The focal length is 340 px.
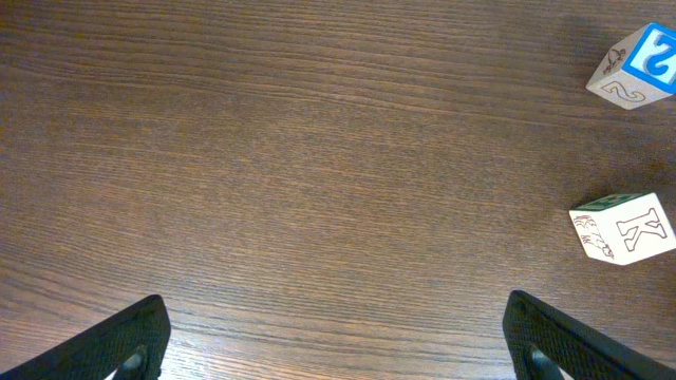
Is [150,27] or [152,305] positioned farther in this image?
[150,27]

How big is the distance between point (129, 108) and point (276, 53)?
0.112 metres

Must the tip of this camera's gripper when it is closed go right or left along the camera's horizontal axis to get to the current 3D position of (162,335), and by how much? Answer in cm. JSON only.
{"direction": "left", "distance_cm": 4.7}

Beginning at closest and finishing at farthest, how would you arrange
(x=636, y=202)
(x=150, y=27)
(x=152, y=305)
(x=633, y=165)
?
(x=152, y=305) → (x=636, y=202) → (x=633, y=165) → (x=150, y=27)

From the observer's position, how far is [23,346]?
0.242 metres

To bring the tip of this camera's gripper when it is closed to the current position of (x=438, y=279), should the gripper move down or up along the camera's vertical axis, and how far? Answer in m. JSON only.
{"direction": "down", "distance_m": 0.022}

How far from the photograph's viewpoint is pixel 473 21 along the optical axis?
221 millimetres

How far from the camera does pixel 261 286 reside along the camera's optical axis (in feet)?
0.745

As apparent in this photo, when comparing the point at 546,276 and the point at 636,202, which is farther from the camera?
the point at 546,276

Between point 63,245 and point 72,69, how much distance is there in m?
0.128

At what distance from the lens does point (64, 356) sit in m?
0.062

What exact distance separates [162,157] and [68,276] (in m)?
0.108

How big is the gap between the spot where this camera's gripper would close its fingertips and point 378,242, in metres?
0.128

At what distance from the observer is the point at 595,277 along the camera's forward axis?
0.207m

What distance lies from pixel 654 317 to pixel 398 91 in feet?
0.677

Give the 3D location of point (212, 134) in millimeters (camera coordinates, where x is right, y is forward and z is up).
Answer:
(-87, 235, 39)

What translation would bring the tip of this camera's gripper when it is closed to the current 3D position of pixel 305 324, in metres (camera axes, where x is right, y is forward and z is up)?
(-0.021, 0.128, -0.053)

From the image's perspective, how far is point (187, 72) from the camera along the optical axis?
9.39 inches

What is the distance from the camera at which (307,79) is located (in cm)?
23.0

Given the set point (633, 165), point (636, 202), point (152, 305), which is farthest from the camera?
point (633, 165)

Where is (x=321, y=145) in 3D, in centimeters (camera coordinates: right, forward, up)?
(-1.1, 22.7, 3.0)

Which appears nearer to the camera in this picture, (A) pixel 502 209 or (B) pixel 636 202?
(B) pixel 636 202

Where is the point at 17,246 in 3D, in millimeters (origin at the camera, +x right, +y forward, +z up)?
(-232, 245, -40)

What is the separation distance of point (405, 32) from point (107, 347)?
22.6cm

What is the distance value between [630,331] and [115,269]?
1.096ft

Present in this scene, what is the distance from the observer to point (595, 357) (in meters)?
0.064

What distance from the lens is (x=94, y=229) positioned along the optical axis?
240 mm
